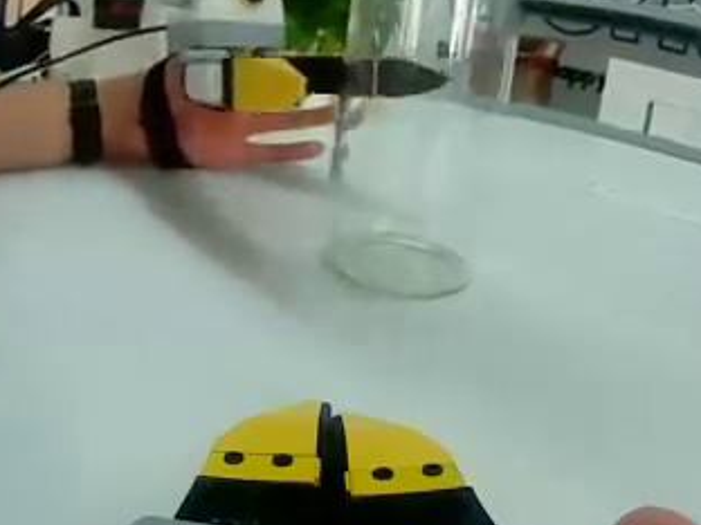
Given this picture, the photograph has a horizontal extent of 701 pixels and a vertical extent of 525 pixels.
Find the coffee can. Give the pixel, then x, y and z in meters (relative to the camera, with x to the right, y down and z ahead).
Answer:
[401,111], at (0.020, -0.058, 0.176)

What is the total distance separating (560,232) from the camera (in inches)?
12.08

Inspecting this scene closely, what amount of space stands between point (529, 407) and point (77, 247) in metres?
0.20

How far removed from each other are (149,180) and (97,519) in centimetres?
25.9

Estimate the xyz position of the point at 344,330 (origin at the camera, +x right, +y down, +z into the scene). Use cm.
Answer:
(-0.2, 2.5, 17.3)

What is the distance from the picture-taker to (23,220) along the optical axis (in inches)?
8.29

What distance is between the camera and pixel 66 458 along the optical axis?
96 millimetres

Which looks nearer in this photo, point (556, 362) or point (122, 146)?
point (556, 362)

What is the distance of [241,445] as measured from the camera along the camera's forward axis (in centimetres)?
9.1

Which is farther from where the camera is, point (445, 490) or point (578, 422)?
point (578, 422)

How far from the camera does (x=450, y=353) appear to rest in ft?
0.55

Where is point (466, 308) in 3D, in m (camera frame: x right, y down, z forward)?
(0.049, 0.021, 0.200)

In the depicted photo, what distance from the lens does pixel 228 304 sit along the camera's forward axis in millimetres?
178

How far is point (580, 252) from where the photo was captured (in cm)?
27.6

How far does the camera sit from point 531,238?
0.29 meters

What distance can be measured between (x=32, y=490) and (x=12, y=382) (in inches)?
1.67

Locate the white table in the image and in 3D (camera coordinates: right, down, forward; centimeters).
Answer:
[64,348], at (-9.2, 3.2, 13.3)

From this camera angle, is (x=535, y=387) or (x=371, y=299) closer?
(x=535, y=387)

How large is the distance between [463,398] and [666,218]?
35.2cm
